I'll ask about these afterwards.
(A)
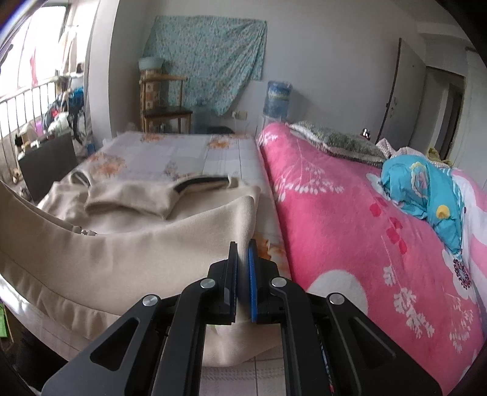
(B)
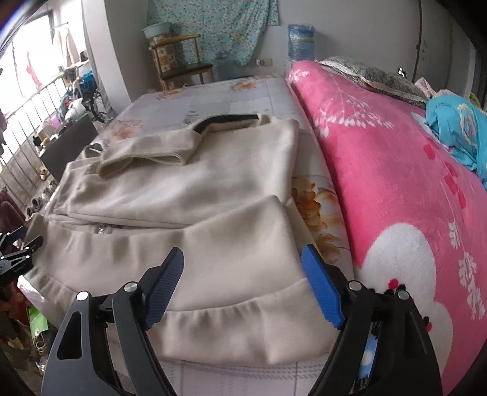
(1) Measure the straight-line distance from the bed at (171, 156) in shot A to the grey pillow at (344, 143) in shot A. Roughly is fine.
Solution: The grey pillow at (344, 143) in shot A lies at a distance from the bed at (171, 156) in shot A of about 658 mm.
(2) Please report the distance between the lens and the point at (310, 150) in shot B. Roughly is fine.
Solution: The photo places the point at (310, 150) in shot B at a depth of 259 mm.
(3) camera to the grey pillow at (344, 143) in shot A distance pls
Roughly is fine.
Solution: The photo places the grey pillow at (344, 143) in shot A at a depth of 660 mm.
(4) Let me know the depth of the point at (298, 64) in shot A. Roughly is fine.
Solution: The camera's distance to the point at (298, 64) in shot A comes out to 1560 mm.
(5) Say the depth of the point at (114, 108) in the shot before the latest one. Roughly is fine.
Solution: The camera's distance to the point at (114, 108) in the shot before the latest one comes out to 1341 mm.
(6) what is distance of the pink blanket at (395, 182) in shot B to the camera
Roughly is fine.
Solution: In camera coordinates, the pink blanket at (395, 182) in shot B has a depth of 178 mm.
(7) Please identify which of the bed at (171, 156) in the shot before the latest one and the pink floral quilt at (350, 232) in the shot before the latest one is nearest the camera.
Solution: Of the bed at (171, 156) in the shot before the latest one and the pink floral quilt at (350, 232) in the shot before the latest one, the shallower in depth is the pink floral quilt.
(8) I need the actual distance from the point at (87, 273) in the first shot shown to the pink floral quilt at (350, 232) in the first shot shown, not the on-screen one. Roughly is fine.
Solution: Measured in 3D, the distance from the point at (87, 273) in the first shot shown to the pink floral quilt at (350, 232) in the first shot shown is 420 mm.
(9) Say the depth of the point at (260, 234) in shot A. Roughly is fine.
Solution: Relative to the camera, the point at (260, 234) in shot A sits at a depth of 302 mm.
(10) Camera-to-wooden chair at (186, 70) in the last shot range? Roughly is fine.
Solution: The scene depth at the wooden chair at (186, 70) in the last shot is 1119 mm.
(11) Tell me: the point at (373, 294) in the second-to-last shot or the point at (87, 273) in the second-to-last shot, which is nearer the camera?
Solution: Checking the point at (373, 294) in the second-to-last shot against the point at (87, 273) in the second-to-last shot, the one with less depth is the point at (87, 273) in the second-to-last shot.
